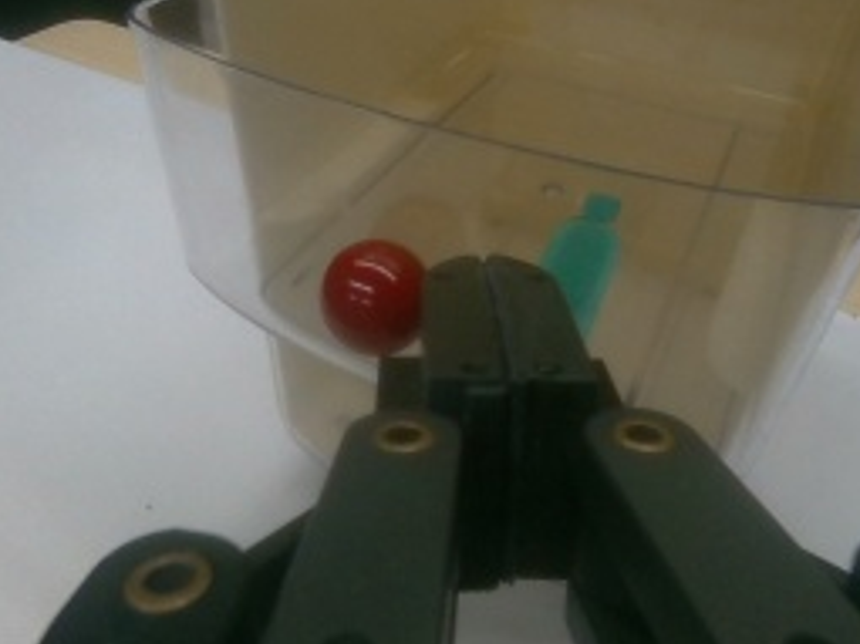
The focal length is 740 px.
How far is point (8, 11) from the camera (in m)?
1.051
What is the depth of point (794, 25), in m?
0.237
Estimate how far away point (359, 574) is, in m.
0.053
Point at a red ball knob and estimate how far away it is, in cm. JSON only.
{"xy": [376, 271], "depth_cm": 11.2}
